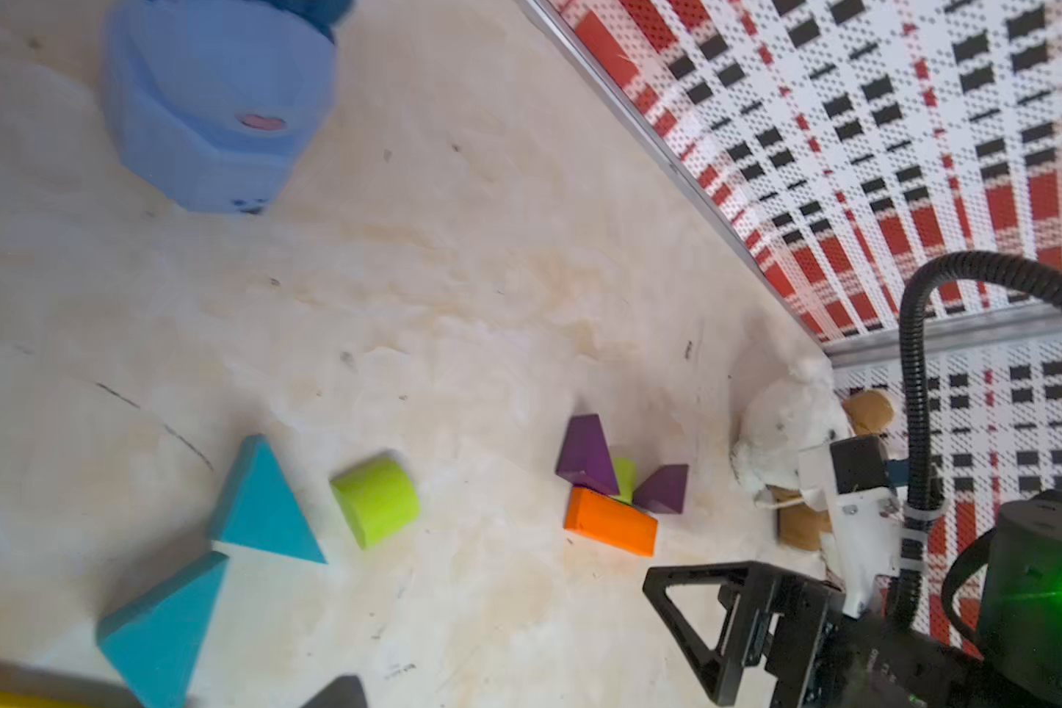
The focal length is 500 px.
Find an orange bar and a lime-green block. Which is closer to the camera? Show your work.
Orange bar: pixel (601, 518), depth ≈ 35.9 cm
Lime-green block: pixel (375, 493), depth ≈ 24.3 cm
Compare the depths: 24.3 < 35.9
Closer: lime-green block
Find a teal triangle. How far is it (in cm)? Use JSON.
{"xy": [150, 634], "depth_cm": 17.1}
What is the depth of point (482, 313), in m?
0.314
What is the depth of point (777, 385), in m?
0.523
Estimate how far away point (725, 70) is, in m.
0.453
